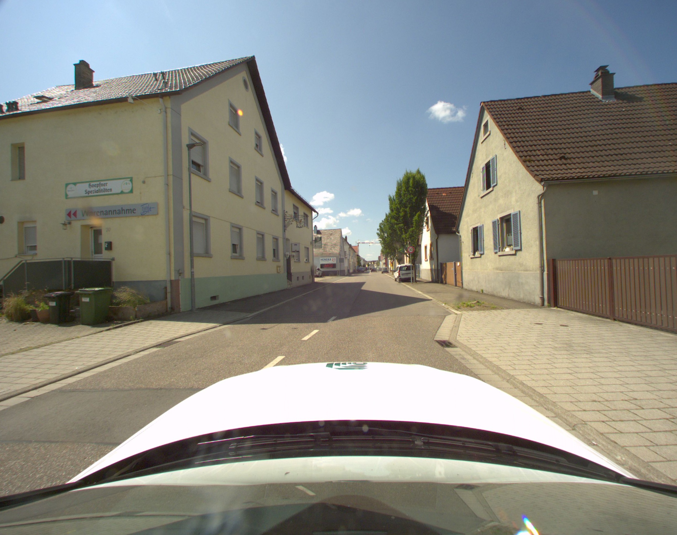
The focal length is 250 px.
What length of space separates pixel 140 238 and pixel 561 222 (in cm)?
1477

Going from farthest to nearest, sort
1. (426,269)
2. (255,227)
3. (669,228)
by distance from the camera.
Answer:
(426,269) → (255,227) → (669,228)

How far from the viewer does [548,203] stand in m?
8.39

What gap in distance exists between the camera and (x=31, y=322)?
7.85m

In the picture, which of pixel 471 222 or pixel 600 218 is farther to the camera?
pixel 471 222

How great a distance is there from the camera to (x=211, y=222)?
37.6 ft

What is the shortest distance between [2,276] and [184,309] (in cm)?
803

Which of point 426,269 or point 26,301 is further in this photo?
point 426,269

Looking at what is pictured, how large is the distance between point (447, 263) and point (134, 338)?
742 inches

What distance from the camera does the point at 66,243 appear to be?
990 centimetres

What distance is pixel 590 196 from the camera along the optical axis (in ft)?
27.0

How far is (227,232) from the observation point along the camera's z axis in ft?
41.4

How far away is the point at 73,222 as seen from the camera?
987cm

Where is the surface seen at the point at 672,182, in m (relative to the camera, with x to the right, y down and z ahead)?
(10.43, -2.62, 8.03)

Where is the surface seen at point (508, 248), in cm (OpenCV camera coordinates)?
(691, -74, 1060)

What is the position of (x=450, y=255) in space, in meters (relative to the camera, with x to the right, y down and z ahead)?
(8.97, -0.87, 21.25)

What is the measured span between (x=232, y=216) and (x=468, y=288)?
13839mm

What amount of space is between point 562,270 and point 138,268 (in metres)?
14.5

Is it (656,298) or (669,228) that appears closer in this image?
(656,298)

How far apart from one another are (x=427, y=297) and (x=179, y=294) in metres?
10.7

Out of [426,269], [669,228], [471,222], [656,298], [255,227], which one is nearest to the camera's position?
[656,298]

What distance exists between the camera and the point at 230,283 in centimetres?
1254

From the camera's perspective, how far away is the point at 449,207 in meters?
23.0
